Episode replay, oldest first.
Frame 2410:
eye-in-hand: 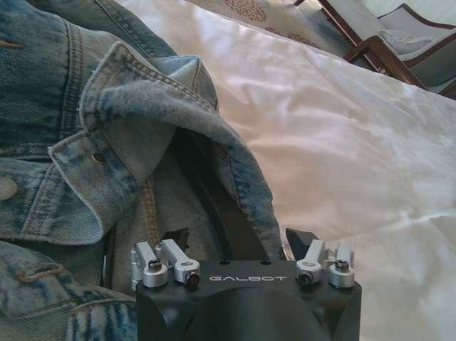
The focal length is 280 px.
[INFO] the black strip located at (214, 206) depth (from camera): 10 inches
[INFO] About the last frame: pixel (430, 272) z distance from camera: 14 inches
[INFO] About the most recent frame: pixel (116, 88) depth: 8 inches
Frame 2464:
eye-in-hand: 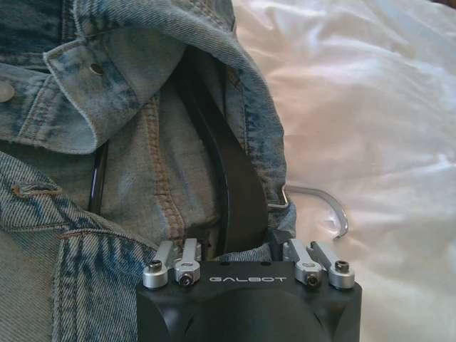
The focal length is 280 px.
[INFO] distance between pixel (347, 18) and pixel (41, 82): 17 inches
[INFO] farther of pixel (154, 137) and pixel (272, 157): pixel (272, 157)
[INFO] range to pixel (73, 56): 8 inches
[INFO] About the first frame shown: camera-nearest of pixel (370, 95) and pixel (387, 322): pixel (387, 322)
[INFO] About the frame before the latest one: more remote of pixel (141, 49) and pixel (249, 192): pixel (141, 49)
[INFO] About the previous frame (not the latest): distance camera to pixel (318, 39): 114 inches
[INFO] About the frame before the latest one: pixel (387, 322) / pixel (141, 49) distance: 16 inches
